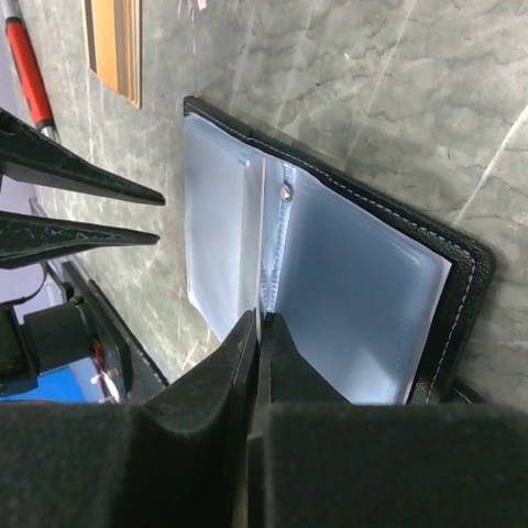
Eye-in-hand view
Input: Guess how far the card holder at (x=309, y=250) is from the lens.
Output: approximately 0.160 m
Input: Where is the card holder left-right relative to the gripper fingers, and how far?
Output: 0.015 m to the right
